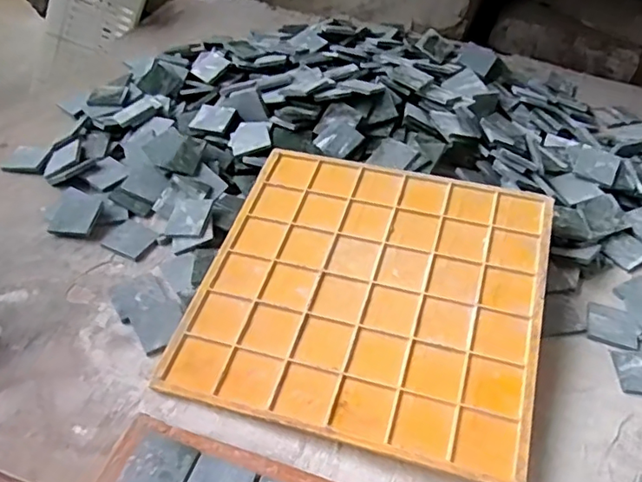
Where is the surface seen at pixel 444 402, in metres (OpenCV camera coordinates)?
(0.106, 0.139, 0.470)

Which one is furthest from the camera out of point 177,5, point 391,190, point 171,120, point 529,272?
point 177,5

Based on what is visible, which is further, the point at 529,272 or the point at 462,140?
the point at 462,140

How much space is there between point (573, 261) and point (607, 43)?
20.92 inches

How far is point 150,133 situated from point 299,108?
0.185m

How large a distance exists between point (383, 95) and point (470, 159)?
137mm

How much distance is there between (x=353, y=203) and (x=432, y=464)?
0.286 m

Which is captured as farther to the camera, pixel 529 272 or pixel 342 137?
pixel 342 137

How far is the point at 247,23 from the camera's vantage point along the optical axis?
997 millimetres

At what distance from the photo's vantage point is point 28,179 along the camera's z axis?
673 mm

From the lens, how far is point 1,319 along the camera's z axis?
53.4 cm

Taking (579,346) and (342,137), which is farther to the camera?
(342,137)

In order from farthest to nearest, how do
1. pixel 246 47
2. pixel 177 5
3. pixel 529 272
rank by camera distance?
pixel 177 5 > pixel 246 47 > pixel 529 272

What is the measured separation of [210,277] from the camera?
56.7 centimetres

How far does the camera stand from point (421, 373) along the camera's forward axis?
490 millimetres

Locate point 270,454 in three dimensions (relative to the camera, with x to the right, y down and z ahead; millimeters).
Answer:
(-43, 180, 463)

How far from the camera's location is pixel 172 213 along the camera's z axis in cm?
63.7

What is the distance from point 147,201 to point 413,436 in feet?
1.302

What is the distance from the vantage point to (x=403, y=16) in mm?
990

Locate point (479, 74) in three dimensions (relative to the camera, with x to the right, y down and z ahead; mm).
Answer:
(225, -236, 798)

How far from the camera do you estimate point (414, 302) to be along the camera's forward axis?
53.7 centimetres

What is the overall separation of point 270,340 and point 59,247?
259 mm

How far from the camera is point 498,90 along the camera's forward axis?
77.6 centimetres
